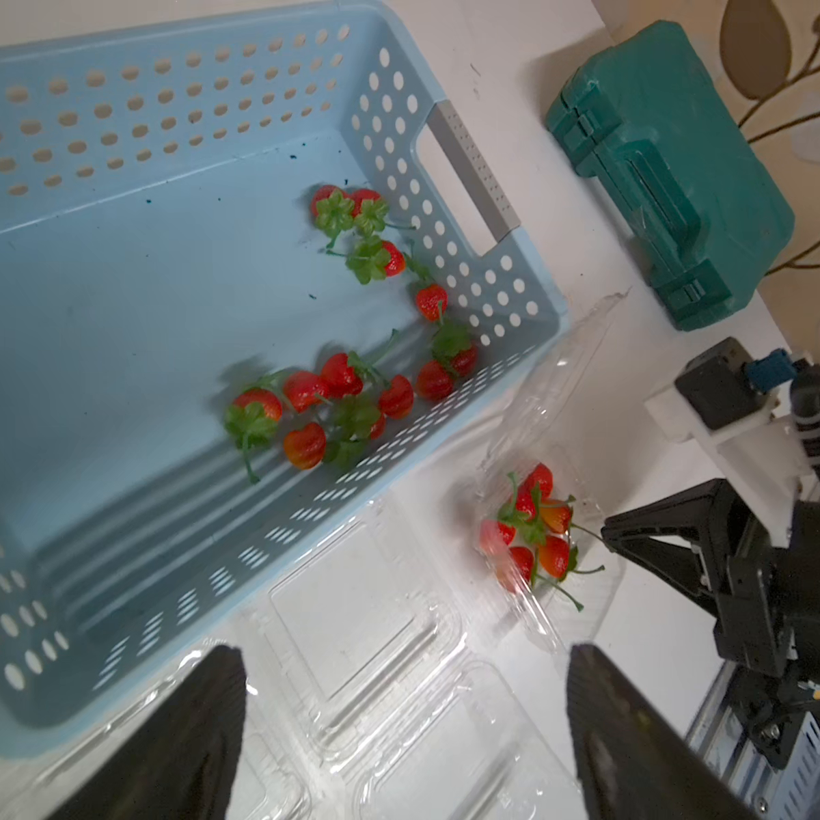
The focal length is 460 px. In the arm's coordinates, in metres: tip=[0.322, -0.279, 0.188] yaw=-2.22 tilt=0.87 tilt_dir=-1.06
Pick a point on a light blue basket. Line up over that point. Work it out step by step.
Light blue basket: at (37, 77)
Going straight down, the gripper lands at: (269, 603)
Error right in the image ≈ -0.121 m
Error up in the image ≈ 0.194 m
Image right, in the arm's axes = (cos(yaw), sin(yaw)) = (cos(-2.22), sin(-2.22)) = (-0.605, -0.797)
Image up, in the arm's axes = (-sin(yaw), cos(yaw)) = (0.797, -0.605)
Move = error right × image right + error up × image up = -0.121 × (-0.605, -0.797) + 0.194 × (0.797, -0.605) = (0.228, -0.021) m
Target = tip + move = (0.322, -0.279) + (0.228, -0.021) = (0.550, -0.300) m
Distance to move = √(0.228² + (-0.021)²) = 0.229 m
Lined up to begin with (within 0.02 m)? 0.229 ≥ 0.02, so no
